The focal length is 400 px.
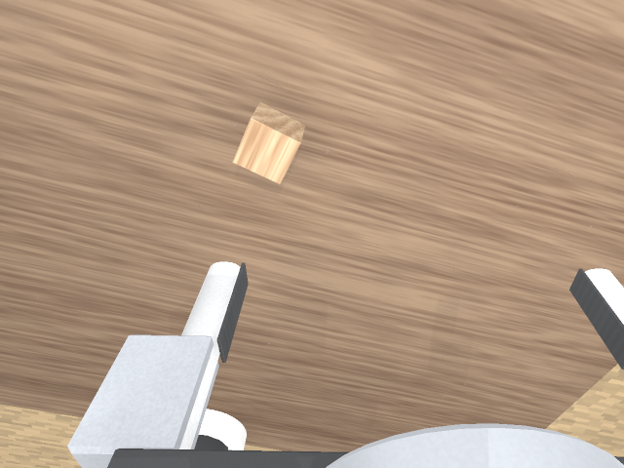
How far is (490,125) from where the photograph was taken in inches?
9.36

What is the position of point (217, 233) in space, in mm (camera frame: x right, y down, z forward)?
(-68, 0, 300)

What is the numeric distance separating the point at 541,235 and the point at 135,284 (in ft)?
1.04

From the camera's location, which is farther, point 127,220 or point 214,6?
point 127,220

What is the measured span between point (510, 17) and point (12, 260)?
384 mm

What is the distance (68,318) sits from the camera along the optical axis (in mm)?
365

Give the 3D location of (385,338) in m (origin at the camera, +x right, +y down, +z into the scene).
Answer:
(0.066, 0.094, 0.354)

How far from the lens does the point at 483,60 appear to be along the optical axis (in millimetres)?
218

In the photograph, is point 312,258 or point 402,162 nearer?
point 402,162

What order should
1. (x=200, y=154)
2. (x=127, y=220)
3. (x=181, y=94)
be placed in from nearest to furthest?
(x=181, y=94), (x=200, y=154), (x=127, y=220)

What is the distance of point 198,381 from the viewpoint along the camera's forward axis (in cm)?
9.6

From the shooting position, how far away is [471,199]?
0.878ft

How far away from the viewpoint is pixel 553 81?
0.723 ft

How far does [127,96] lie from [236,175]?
7.7cm

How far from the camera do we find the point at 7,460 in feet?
6.95

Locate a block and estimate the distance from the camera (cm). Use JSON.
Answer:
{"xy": [269, 143], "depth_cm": 22.5}

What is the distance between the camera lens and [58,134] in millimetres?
265

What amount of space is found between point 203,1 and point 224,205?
0.12 m
